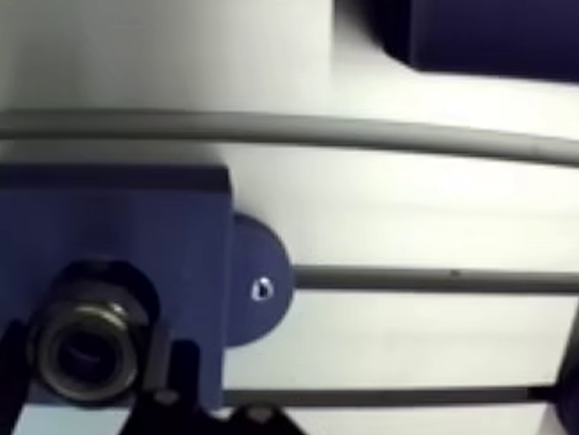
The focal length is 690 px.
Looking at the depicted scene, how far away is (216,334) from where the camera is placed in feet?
0.666

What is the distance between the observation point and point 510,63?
7.98 inches

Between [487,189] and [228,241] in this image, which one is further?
[487,189]

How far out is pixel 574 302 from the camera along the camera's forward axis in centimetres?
24.8

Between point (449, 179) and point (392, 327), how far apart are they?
57mm

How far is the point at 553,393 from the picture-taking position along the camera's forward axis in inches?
10.54

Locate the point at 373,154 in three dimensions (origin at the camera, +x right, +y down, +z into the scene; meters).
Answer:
(0.027, -0.020, 0.216)

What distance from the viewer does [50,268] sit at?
7.43 inches

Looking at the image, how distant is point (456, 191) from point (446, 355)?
0.211 ft

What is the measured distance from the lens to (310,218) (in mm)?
221

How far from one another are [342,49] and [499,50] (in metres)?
0.049

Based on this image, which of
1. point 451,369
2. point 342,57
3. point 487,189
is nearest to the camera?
point 342,57

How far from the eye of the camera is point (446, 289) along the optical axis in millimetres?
240

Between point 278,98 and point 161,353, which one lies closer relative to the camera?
point 161,353

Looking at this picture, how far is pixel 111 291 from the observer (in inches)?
6.72

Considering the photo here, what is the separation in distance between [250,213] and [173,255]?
3.5cm

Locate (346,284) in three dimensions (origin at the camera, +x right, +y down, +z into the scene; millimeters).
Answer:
(20, 23, 236)

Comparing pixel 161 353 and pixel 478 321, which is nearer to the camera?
pixel 161 353

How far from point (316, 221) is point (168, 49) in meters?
0.072

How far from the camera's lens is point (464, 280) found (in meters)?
0.244

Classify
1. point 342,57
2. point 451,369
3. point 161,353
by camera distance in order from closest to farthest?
point 161,353
point 342,57
point 451,369

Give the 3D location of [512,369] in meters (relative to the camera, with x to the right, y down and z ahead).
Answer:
(0.089, 0.058, 0.255)

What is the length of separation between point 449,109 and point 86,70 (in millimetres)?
113
